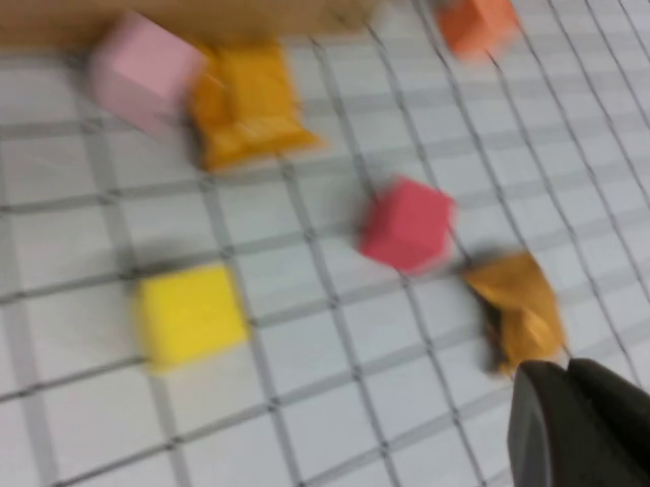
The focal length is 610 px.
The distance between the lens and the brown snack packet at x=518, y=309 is 33.5 cm.
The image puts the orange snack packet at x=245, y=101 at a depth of 31.0 cm.
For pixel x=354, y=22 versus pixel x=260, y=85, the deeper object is pixel x=354, y=22.
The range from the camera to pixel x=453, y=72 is 43.0 cm.
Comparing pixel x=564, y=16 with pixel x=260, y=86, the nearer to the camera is pixel x=260, y=86.
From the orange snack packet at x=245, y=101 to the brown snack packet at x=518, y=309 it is 18.3 cm.
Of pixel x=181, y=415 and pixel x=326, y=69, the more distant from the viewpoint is pixel x=326, y=69.
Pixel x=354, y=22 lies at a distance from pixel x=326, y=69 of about 3.3 cm.
